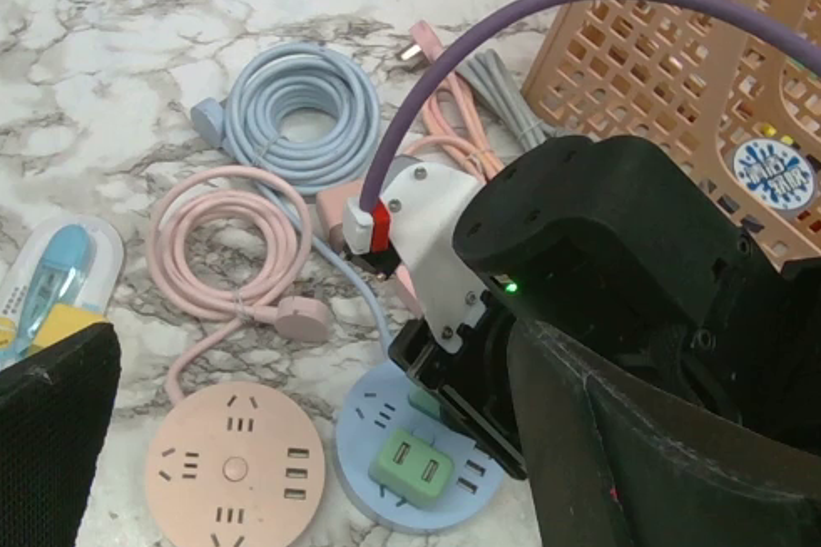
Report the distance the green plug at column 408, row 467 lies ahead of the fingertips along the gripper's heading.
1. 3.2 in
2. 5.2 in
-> 1.
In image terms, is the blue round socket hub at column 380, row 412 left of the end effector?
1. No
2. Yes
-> 1.
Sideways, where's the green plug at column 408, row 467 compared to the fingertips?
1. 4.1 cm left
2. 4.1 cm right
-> 2.
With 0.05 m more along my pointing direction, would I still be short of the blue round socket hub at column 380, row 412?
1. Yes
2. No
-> 1.
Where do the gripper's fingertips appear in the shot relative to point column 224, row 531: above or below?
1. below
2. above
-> 2.
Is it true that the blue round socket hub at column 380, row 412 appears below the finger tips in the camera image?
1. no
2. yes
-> 2.
